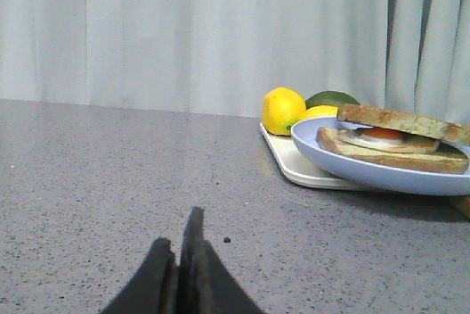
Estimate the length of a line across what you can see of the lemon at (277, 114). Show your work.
Real size: about 6.9 cm
Endpoints: (268, 131), (292, 90)
Size in the image = sqrt((292 - 268)^2 + (131 - 90)^2) = 48 px
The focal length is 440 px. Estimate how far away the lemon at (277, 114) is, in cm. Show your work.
Depth = focal length * real size / size in the image = 440 * 6.9 / 48 = 63.2 cm
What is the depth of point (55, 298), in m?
0.264
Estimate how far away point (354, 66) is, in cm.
75.4
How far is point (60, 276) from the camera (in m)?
0.285
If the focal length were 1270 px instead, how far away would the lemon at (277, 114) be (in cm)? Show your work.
Depth = focal length * real size / size in the image = 1270 * 6.9 / 48 = 182.6 cm
